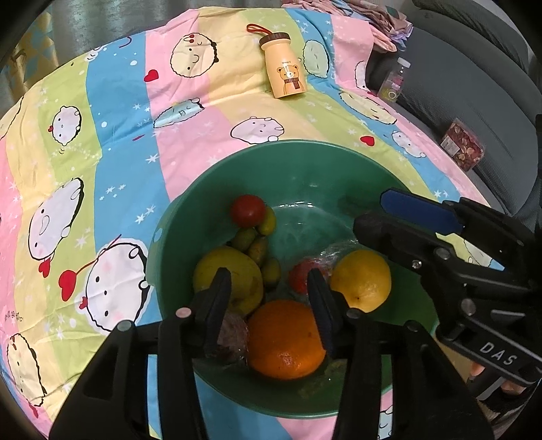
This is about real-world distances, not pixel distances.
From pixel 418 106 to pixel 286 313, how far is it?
68.1 cm

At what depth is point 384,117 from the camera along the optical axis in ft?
1.319

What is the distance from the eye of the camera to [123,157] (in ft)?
0.881

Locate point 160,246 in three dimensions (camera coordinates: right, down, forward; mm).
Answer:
(-72, 17, 120)

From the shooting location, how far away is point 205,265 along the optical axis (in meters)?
0.143

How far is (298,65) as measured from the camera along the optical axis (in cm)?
31.5

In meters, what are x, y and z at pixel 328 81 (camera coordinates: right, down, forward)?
(0.150, -0.369, 0.442)

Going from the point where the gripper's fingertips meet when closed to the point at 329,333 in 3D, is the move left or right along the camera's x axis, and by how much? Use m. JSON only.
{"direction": "right", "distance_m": 0.023}

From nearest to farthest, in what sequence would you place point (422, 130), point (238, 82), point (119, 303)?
point (119, 303), point (238, 82), point (422, 130)

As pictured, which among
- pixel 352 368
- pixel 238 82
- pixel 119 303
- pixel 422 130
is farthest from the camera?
pixel 422 130

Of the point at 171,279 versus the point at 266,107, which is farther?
the point at 266,107

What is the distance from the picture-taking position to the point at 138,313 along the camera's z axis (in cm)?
15.7

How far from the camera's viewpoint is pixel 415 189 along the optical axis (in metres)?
0.269

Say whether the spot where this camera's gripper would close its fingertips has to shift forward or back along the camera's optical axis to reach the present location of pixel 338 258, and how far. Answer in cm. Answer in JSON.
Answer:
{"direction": "forward", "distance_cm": 3.6}

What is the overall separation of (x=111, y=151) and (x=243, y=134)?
24.9cm

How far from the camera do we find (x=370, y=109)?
0.411 metres

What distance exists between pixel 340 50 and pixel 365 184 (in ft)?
1.594

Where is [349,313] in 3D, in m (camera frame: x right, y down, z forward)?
(0.031, 0.037, 0.074)

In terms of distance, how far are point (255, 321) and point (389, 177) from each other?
15.8 cm

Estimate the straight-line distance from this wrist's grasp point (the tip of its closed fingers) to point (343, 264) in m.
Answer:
0.062

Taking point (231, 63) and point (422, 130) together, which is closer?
point (231, 63)

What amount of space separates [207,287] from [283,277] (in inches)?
3.08

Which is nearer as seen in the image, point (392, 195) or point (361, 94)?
point (392, 195)

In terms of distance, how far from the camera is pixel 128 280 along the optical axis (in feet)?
0.566

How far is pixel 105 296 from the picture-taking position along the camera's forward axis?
0.522ft

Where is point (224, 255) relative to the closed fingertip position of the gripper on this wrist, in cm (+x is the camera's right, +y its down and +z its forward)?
(-3.5, -1.0, 2.1)

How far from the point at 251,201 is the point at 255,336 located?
11.3cm
